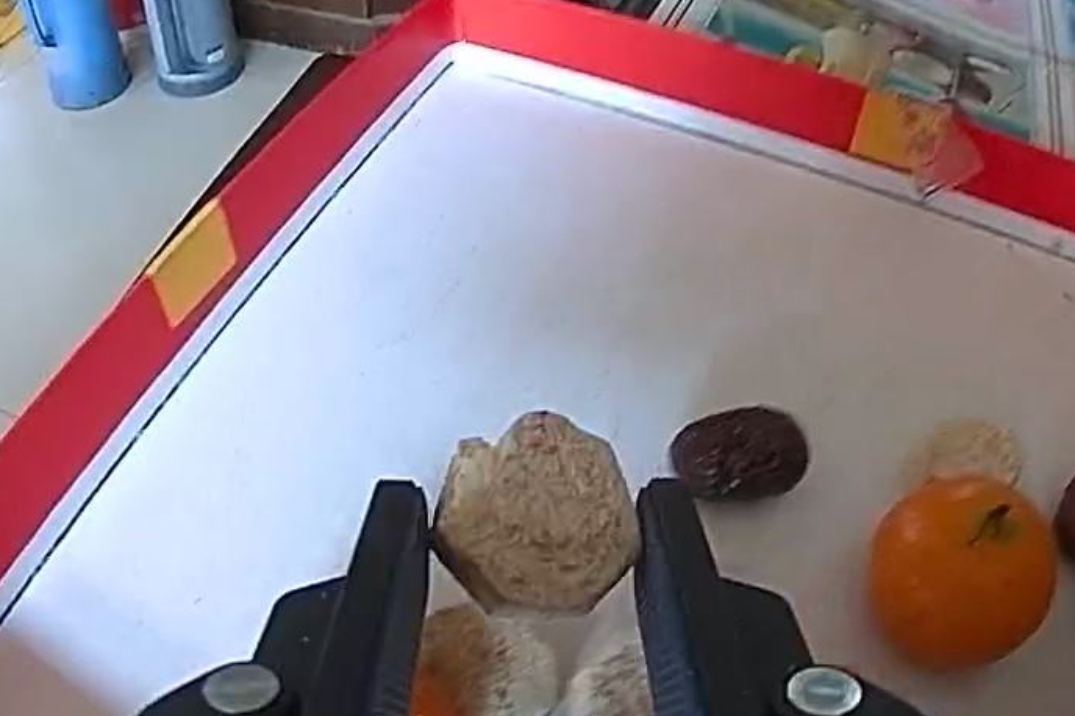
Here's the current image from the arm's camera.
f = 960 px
In a mirror-image copy of this picture, where would the dark date be relative to the tan hexagonal chunk: right or left?
Answer:
Left
A laser rangefinder at the camera fires one pulse that strikes both the tan hexagonal chunk and the dark date. Does the reflection off the tan hexagonal chunk come back earlier?
Answer:
Yes
Suppose the picture is spun 180°: on which side of the dark date does the tan hexagonal chunk land, left or right?
Answer:
Right
